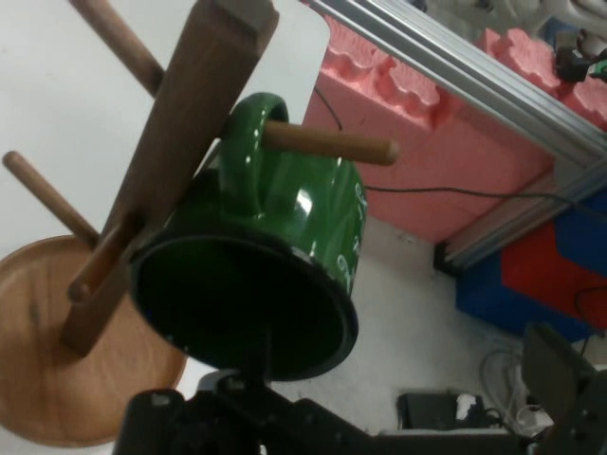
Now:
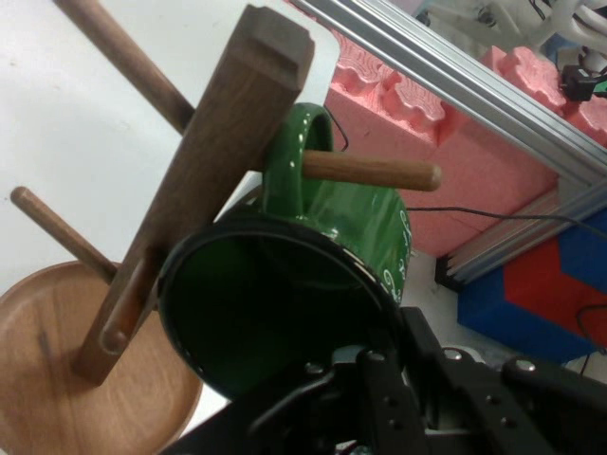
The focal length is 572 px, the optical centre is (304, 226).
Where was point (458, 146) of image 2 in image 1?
[453, 130]
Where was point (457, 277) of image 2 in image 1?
[455, 262]
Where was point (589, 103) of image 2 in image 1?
[583, 85]
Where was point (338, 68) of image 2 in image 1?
[331, 53]
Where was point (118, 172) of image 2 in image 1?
[108, 152]
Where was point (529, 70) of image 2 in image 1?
[523, 52]
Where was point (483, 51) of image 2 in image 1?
[478, 35]
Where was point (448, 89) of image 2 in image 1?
[442, 73]
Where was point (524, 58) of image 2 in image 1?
[518, 40]
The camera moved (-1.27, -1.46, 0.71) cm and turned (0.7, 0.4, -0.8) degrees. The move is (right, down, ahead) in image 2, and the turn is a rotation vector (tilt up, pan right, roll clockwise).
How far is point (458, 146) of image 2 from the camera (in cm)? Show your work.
In image 1: (453, 130)
Lens distortion: small
Without the rotation = (453, 130) rotated by (-0.7, -0.4, 0.8) degrees = (450, 139)
Parallax in x = 450 − 458 = -8 px, too small to triangulate
Depth ≈ 112.0 cm
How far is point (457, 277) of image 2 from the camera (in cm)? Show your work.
In image 1: (455, 262)
Lens distortion: small
Without the rotation = (455, 262) rotated by (-0.7, -0.4, 0.8) degrees = (450, 271)
Parallax in x = 450 − 457 = -7 px, too small to triangulate
Depth ≈ 137.4 cm
